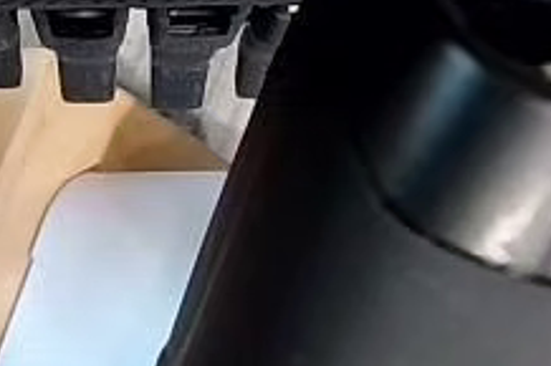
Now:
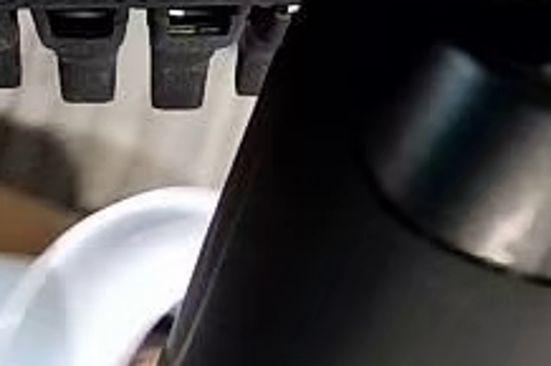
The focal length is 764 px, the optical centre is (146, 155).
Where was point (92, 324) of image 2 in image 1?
hidden
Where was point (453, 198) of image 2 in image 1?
on the gripper
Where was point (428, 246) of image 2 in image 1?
on the gripper
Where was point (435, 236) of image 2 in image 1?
on the gripper
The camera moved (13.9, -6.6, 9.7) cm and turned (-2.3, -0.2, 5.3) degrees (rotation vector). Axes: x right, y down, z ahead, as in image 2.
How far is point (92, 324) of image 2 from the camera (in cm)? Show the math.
In image 1: hidden, so can't triangulate
Depth by eye ≈ 21.1 cm
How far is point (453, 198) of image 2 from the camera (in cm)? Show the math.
In image 1: it moves with the camera, so can't triangulate
Depth by eye ≈ 6.0 cm
